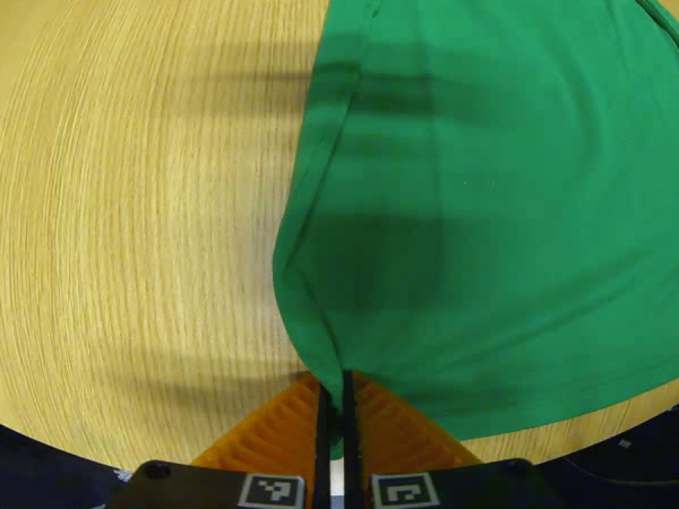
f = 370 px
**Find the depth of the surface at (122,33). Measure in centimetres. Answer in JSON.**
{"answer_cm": 16.3}

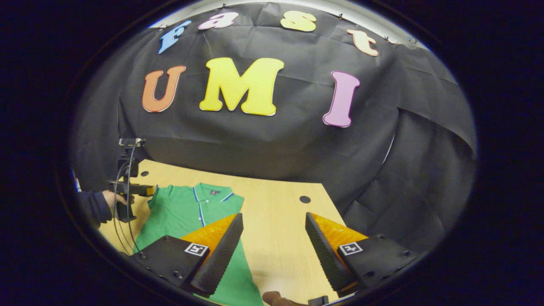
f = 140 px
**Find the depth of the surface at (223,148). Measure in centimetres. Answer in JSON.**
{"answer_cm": 61.8}

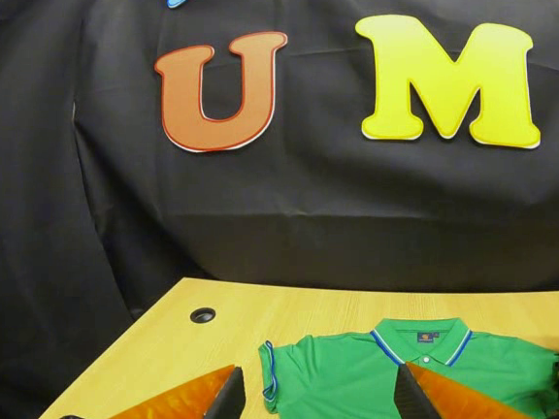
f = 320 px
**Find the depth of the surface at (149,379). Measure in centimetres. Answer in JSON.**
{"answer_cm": 38.9}

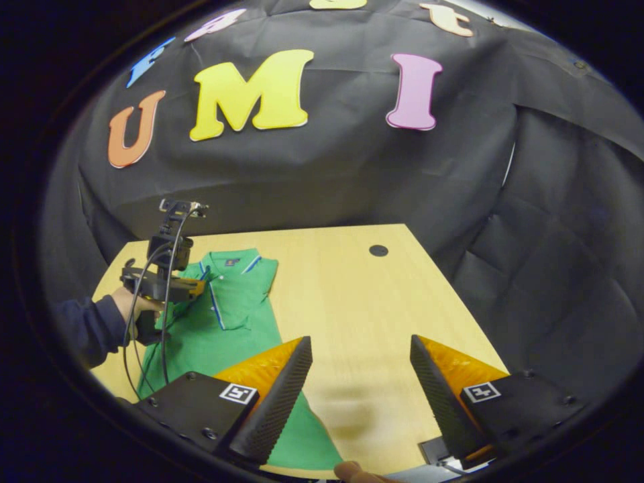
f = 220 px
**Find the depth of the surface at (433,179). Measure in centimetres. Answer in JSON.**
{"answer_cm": 61.0}

